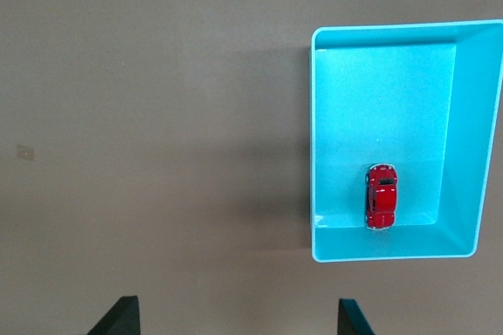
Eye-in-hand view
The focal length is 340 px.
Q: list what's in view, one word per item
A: car, bin, gripper, surface
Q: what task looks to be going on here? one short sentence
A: The gripper seems to be putting a red toy car into a blue bin or taking it out.
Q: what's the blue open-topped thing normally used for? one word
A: Storage
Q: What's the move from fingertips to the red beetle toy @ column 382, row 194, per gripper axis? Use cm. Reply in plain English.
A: Go 20 centimetres right, 0 centimetres up and 37 centimetres forward.
